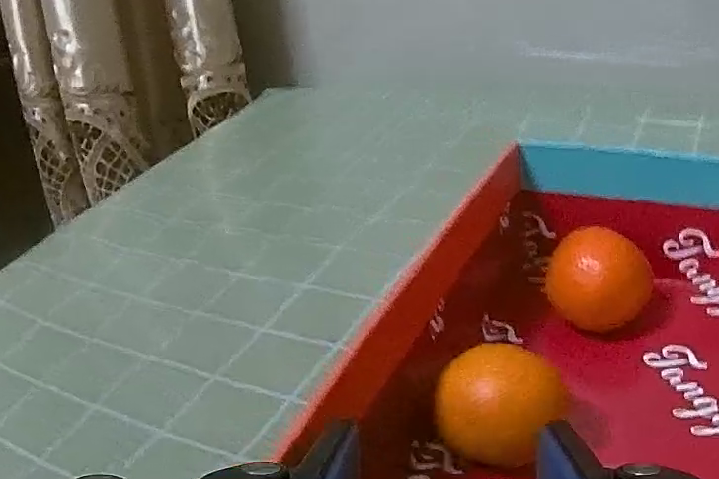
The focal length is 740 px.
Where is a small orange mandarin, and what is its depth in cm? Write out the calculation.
Position in the image: (497, 395)
Edge pixels: (460, 455), (531, 352)
Apparent size = √((531 - 460)² + (455 - 352)²) = 125 px
Real size ≈ 3.6 cm
Depth = focal length · real size / apparent size = 740 · 3.6 / 125 = 21.3 cm
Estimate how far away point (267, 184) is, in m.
0.424
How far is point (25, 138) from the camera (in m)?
0.639
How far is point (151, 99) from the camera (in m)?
0.607
